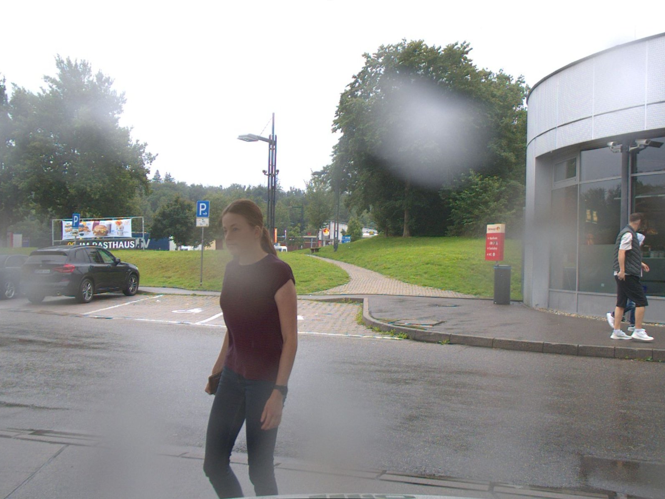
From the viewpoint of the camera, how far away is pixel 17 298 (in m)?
22.3

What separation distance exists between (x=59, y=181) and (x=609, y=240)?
48603 millimetres

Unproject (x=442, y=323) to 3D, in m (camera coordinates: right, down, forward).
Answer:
(2.09, 1.34, 12.71)

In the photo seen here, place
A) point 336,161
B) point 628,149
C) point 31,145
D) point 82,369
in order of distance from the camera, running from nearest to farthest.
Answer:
point 82,369 < point 628,149 < point 336,161 < point 31,145

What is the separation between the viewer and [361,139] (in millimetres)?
42425

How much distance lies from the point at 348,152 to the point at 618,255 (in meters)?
36.6

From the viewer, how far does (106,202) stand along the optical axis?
196 feet

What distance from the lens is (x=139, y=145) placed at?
54.5m

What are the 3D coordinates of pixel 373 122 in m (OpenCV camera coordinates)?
(2.63, -7.88, 43.61)

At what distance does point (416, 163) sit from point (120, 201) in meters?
27.5

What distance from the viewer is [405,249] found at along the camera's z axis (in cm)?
3630

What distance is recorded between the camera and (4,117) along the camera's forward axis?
51591mm

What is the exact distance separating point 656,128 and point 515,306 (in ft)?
17.3

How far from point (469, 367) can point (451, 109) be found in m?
33.9

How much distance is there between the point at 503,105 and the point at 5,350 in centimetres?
3877

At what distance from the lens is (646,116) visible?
13369 mm

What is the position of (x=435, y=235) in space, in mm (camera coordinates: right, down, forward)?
(7613, -1011, 49556)

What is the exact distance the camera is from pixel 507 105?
43.7 meters

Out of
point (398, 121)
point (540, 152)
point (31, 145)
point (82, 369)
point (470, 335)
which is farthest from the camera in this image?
point (31, 145)

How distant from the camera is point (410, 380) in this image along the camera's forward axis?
26.2 feet

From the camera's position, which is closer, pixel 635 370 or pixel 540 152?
pixel 635 370

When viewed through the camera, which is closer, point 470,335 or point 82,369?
point 82,369

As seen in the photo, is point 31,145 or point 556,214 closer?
point 556,214
